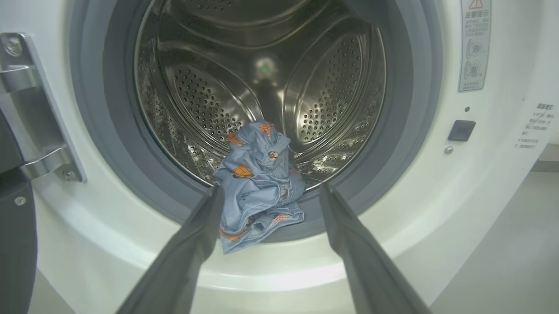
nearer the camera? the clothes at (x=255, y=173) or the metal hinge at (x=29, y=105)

metal hinge

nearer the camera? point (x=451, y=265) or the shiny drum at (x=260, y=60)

point (x=451, y=265)

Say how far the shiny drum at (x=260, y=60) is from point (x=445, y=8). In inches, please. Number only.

15.8

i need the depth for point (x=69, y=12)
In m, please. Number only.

0.161

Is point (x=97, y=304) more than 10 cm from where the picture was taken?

yep

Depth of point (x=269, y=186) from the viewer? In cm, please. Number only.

29.6

